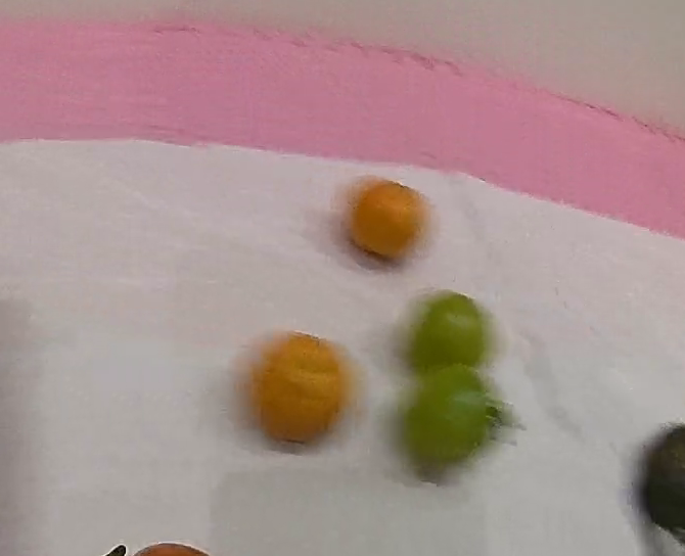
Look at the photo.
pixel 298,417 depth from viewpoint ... 19.6 centimeters.
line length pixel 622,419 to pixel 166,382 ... 21.0 centimeters.
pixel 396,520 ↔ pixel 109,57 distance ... 30.9 centimeters.
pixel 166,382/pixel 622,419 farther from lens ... Pixel 622,419.
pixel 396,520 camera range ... 20.1 centimeters.
